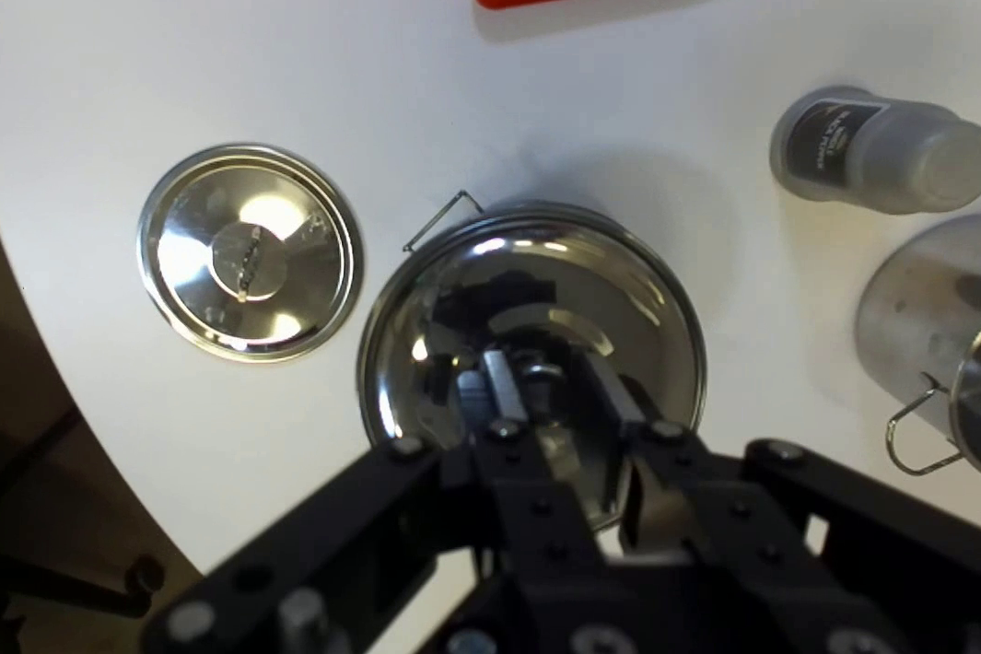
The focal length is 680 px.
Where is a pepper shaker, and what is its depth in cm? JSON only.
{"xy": [886, 152], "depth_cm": 21.9}
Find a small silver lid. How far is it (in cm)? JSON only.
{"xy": [251, 259], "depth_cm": 30.6}
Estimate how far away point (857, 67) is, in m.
0.27
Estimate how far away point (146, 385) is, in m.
0.34
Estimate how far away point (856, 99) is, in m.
0.26
